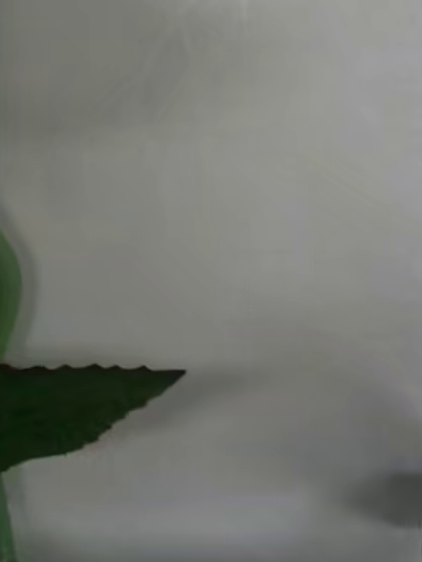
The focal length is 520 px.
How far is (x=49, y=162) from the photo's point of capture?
0.301ft

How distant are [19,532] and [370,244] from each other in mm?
94

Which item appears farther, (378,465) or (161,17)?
(378,465)

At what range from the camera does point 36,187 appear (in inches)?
3.66

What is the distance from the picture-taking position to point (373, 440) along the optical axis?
4.24 inches

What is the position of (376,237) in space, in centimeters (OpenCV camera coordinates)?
(3.0, -0.8, 9.6)

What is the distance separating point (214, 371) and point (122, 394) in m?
0.018

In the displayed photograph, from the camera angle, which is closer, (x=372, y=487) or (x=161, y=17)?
(x=161, y=17)

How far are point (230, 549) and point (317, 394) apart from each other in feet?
0.131

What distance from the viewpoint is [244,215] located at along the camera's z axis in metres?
0.095

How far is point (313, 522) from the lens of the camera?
113mm

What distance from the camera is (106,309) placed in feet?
0.327

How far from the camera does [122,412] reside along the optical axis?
0.340ft

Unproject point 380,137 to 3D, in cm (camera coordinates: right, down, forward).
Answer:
(3.0, -2.5, 9.1)

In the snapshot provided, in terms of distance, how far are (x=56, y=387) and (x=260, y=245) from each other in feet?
0.154

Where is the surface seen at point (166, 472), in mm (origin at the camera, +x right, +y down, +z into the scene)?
(-9, 39, 109)

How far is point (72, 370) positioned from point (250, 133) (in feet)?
0.185

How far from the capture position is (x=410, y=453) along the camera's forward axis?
0.109 metres

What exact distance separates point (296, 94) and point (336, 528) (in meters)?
0.088

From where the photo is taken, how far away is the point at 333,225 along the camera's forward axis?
96 millimetres
